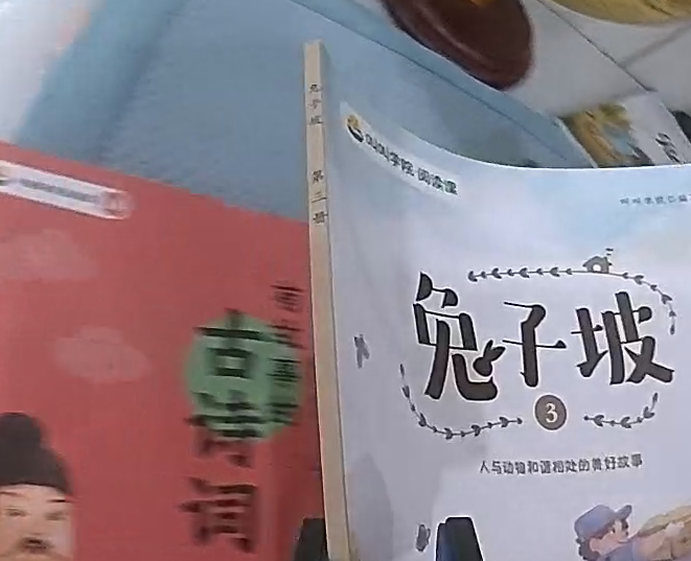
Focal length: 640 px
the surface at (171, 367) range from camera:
8.2 in.
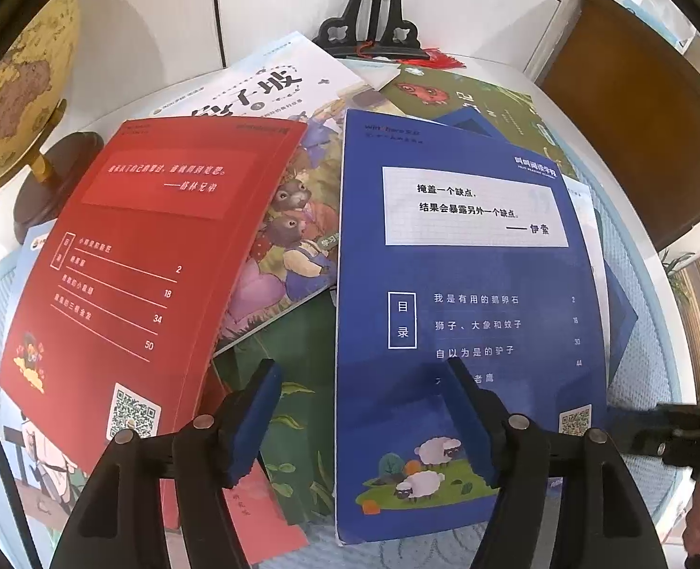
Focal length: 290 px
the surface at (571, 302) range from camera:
5.3 in.
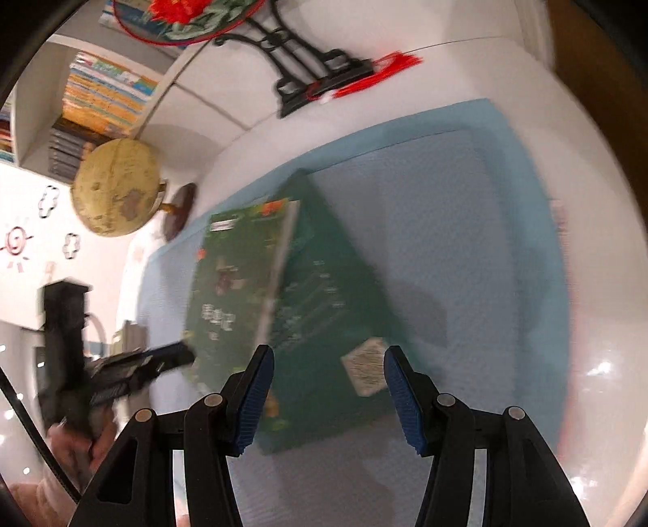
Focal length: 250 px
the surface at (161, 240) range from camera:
19.7 in.
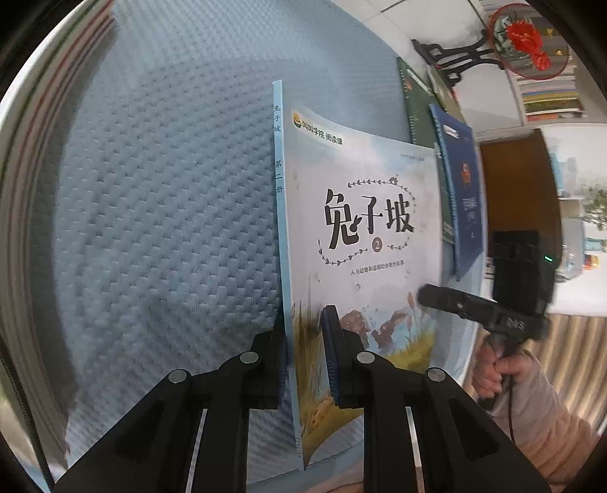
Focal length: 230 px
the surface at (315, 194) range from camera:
5.2 in.
